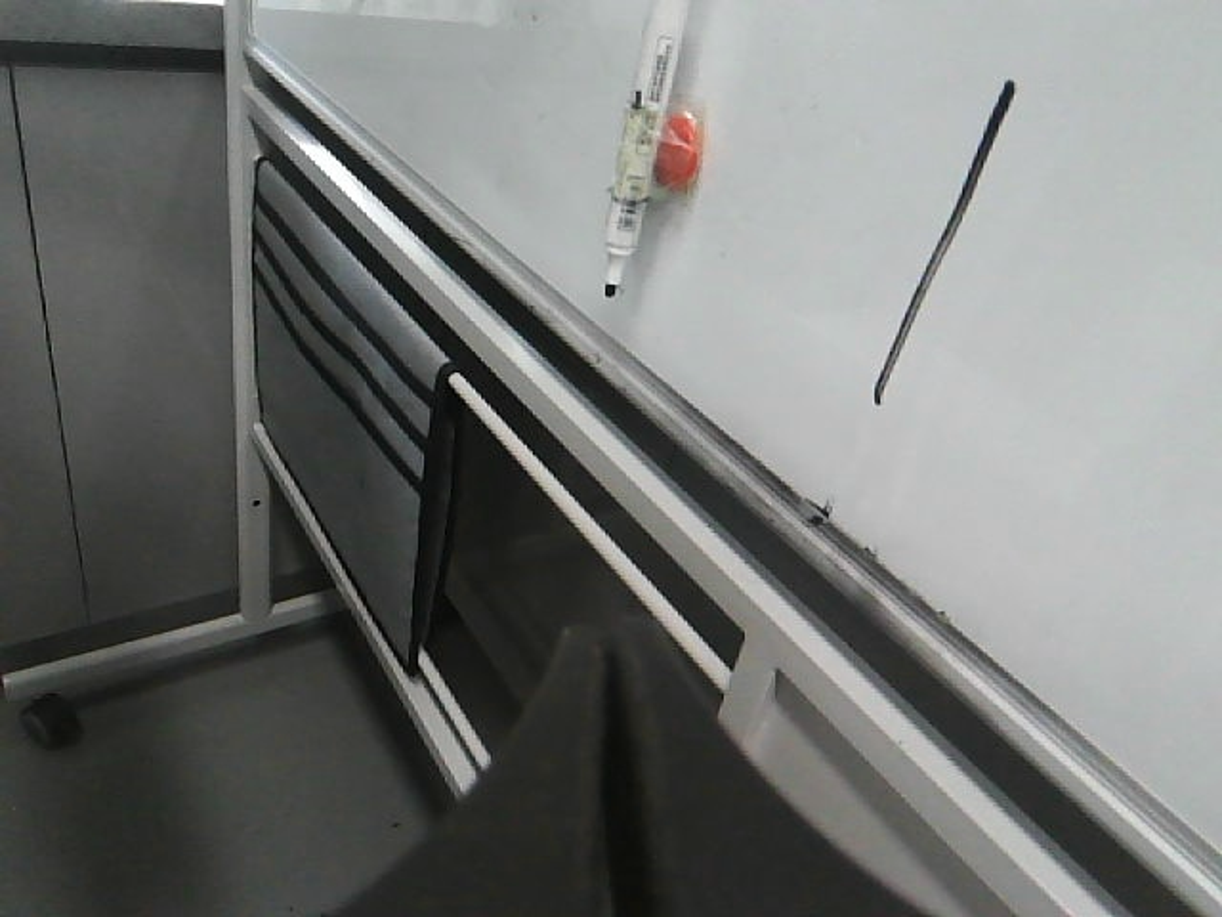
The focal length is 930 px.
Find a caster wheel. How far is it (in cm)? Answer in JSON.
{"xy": [50, 723], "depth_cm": 113.4}
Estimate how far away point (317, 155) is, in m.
0.734
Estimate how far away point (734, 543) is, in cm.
41.2
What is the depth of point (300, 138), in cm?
75.9
